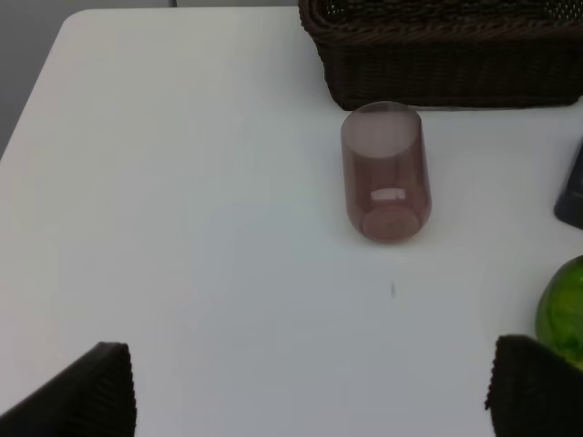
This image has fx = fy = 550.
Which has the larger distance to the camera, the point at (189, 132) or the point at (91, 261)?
the point at (189, 132)
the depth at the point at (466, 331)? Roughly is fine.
15 inches
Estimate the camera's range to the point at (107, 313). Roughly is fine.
15 inches
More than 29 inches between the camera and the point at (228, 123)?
no
